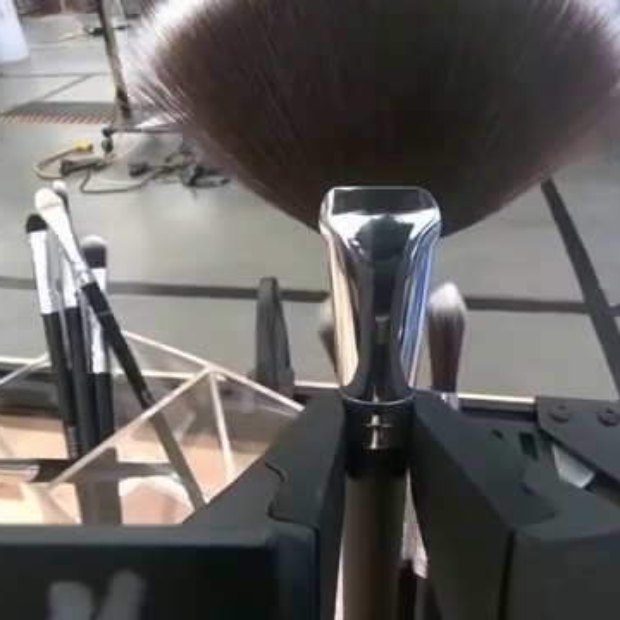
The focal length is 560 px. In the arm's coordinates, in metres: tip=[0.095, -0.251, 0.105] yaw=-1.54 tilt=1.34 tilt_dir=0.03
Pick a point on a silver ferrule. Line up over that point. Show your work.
Silver ferrule: pixel (376, 285)
Spot straight below the gripper: (375, 408)
Gap right in the picture: about -0.001 m
Gap up in the picture: about -0.004 m
Picture right, in the arm's axes = (cos(yaw), sin(yaw)) = (cos(-1.54), sin(-1.54)) = (0.031, -1.000)
Picture up, in the arm's axes = (-sin(yaw), cos(yaw)) = (1.000, 0.031)
Move = gap right * picture right + gap up * picture up = -0.001 * (0.031, -1.000) + (-0.004) * (1.000, 0.031) = (-0.004, 0.001) m
Target = tip + move = (0.095, -0.251) + (-0.004, 0.001) = (0.091, -0.250) m
Length of the move = sqrt((-0.004)^2 + 0.001^2) = 0.004 m
Lined up to begin with (within 0.02 m)? 0.004 < 0.02, so yes
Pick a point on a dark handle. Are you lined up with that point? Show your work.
Dark handle: pixel (372, 491)
Spot straight below the gripper: (375, 408)
Gap right in the picture: about -0.002 m
Gap up in the picture: about -0.018 m
Picture right, in the arm's axes = (cos(yaw), sin(yaw)) = (cos(-1.54), sin(-1.54)) = (0.031, -1.000)
Picture up, in the arm's axes = (-sin(yaw), cos(yaw)) = (1.000, 0.031)
Move = gap right * picture right + gap up * picture up = -0.002 * (0.031, -1.000) + (-0.018) * (1.000, 0.031) = (-0.018, 0.001) m
Target = tip + move = (0.095, -0.251) + (-0.018, 0.001) = (0.077, -0.250) m
Length of the move = sqrt((-0.018)^2 + 0.001^2) = 0.018 m
Lined up (within 0.02 m)? 0.018 < 0.02, so yes
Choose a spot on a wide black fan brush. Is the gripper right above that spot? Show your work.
Wide black fan brush: pixel (376, 104)
Spot straight below the gripper: (375, 408)
Gap right in the picture: about -0.001 m
Gap up in the picture: about 0.013 m
Picture right, in the arm's axes = (cos(yaw), sin(yaw)) = (cos(-1.54), sin(-1.54)) = (0.031, -1.000)
Picture up, in the arm's axes = (-sin(yaw), cos(yaw)) = (1.000, 0.031)
Move = gap right * picture right + gap up * picture up = -0.001 * (0.031, -1.000) + 0.013 * (1.000, 0.031) = (0.013, 0.001) m
Target = tip + move = (0.095, -0.251) + (0.013, 0.001) = (0.108, -0.250) m
Length of the move = sqrt(0.013^2 + 0.001^2) = 0.013 m
Lined up (within 0.02 m)? 0.013 < 0.02, so yes
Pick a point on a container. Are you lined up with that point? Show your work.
Container: pixel (185, 422)
Spot straight below the gripper: (375, 408)
Gap right in the picture: about -0.057 m
Gap up in the picture: about 0.055 m (measured in the arm's xy plane; from this camera angle, the point appears below the landing spot)
Picture right, in the arm's axes = (cos(yaw), sin(yaw)) = (cos(-1.54), sin(-1.54)) = (0.031, -1.000)
Picture up, in the arm's axes = (-sin(yaw), cos(yaw)) = (1.000, 0.031)
Move = gap right * picture right + gap up * picture up = -0.057 * (0.031, -1.000) + 0.055 * (1.000, 0.031) = (0.053, 0.059) m
Target = tip + move = (0.095, -0.251) + (0.053, 0.059) = (0.148, -0.192) m
Length of the move = sqrt(0.053^2 + 0.059^2) = 0.079 m
Lined up (within 0.02 m)? 0.079 >= 0.02, so no
